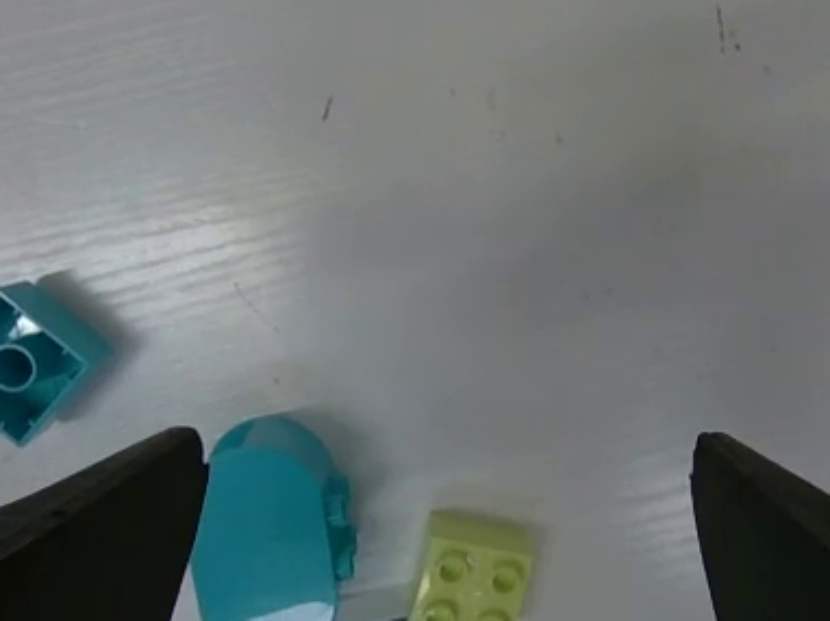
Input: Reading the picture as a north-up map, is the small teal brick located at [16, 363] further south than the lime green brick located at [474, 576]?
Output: no
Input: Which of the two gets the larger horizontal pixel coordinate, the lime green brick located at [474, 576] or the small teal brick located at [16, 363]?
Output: the lime green brick
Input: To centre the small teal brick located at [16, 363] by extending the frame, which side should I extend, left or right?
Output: left
